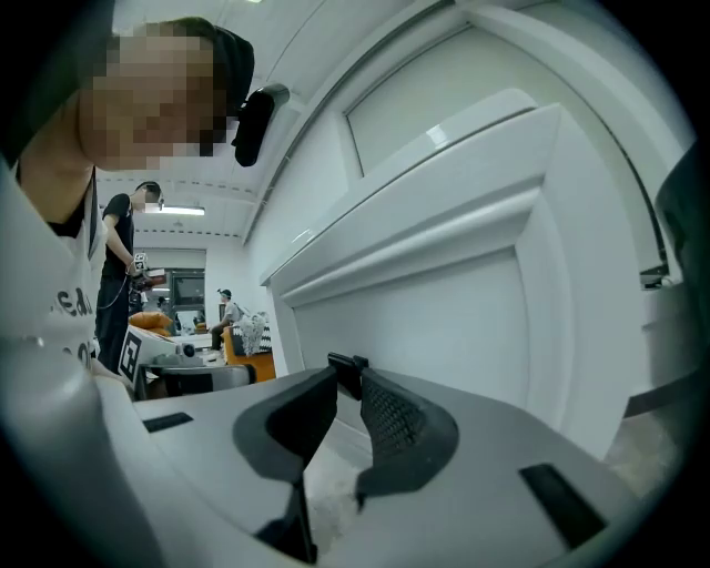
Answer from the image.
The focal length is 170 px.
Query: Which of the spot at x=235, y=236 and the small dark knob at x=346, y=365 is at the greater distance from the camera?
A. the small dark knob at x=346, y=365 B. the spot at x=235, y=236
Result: B. the spot at x=235, y=236
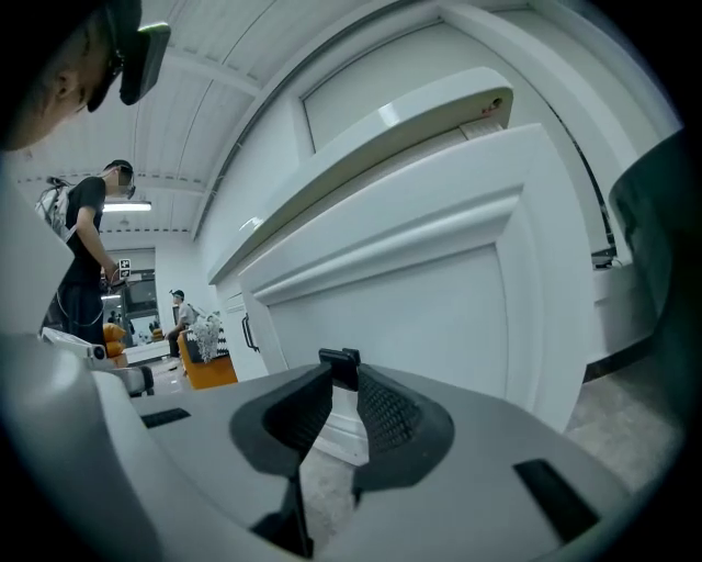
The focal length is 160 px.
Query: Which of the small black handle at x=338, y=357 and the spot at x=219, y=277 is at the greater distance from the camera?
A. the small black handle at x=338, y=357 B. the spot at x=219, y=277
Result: B. the spot at x=219, y=277
